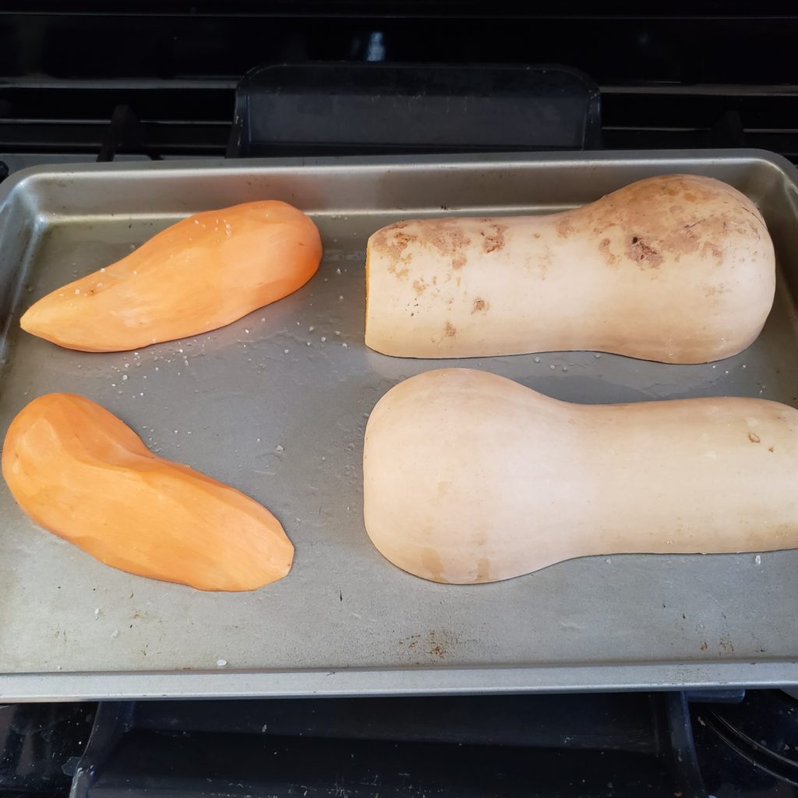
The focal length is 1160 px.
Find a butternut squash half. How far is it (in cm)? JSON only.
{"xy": [579, 277], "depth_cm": 63.7}
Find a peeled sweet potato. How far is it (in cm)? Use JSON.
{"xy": [183, 279], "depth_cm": 66.2}
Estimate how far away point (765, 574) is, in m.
0.598
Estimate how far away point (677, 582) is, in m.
0.597
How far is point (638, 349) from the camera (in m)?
0.658
